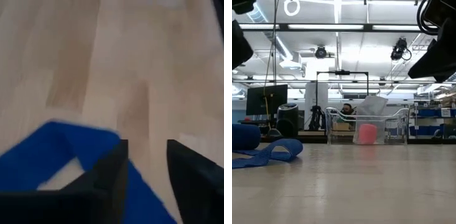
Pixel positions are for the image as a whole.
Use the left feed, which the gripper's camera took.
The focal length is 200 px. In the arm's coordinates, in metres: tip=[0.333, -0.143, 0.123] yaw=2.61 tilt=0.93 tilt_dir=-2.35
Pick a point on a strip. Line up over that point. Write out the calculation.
Strip: pixel (53, 155)
Going straight down, the gripper lands at: (101, 190)
Gap right in the image ≈ -0.054 m
Gap up in the image ≈ 0.031 m
Image right, in the arm's axes = (cos(yaw), sin(yaw)) = (cos(2.61), sin(2.61)) = (-0.862, 0.507)
Image up, in the arm's axes = (-sin(yaw), cos(yaw)) = (-0.507, -0.862)
Move = gap right * image right + gap up * image up = -0.054 * (-0.862, 0.507) + 0.031 * (-0.507, -0.862) = (0.031, -0.054) m
Target = tip + move = (0.333, -0.143) + (0.031, -0.054) = (0.364, -0.197) m
Length of the move = sqrt(0.031^2 + (-0.054)^2) = 0.062 m
Lined up before moving (within 0.02 m)? 0.062 >= 0.02, so no
